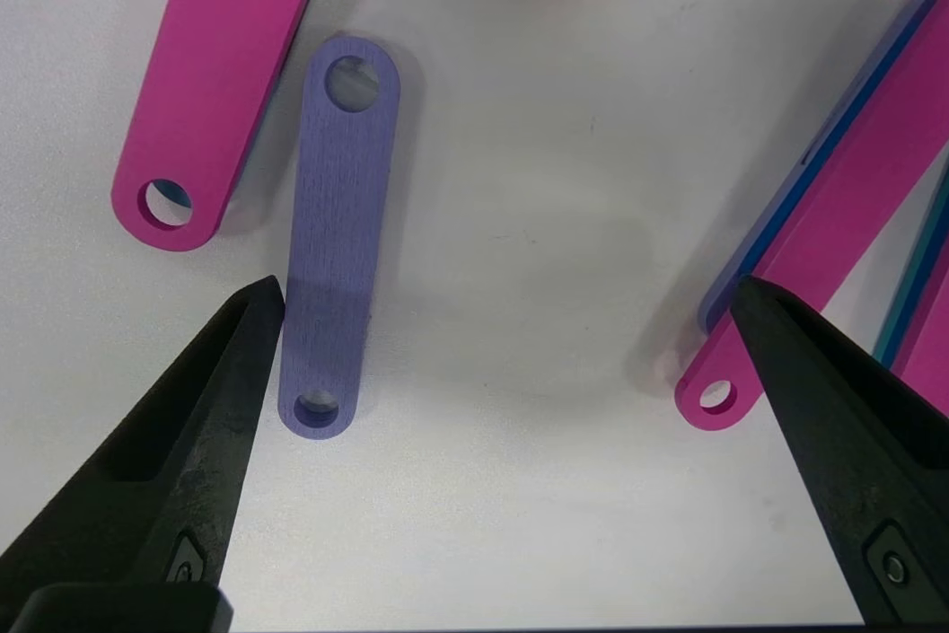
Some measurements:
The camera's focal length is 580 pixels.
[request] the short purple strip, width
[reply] 1.8 centimetres.
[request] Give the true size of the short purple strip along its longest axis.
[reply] 8.7 centimetres.
